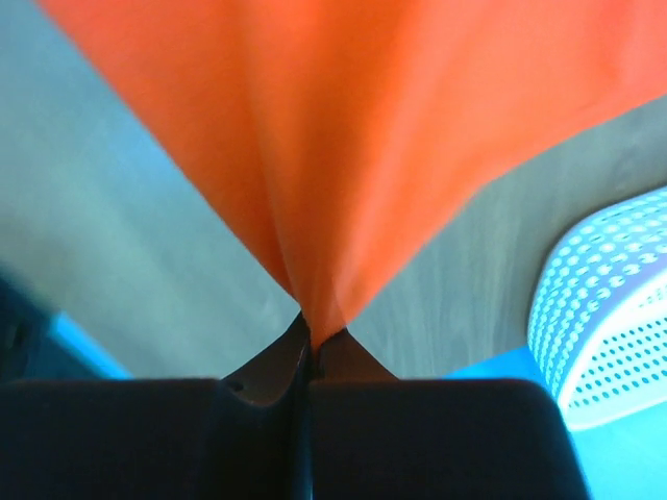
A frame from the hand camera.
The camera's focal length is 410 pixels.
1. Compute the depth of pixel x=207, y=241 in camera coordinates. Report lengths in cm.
Somewhere near 24 centimeters.
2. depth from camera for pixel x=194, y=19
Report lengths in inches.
Maybe 6 inches.
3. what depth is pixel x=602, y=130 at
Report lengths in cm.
Close to 27 centimeters.
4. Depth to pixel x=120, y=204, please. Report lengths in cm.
21 centimeters.
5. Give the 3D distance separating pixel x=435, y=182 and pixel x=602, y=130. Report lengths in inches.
It comes to 5 inches.
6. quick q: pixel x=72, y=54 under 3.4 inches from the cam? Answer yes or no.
no
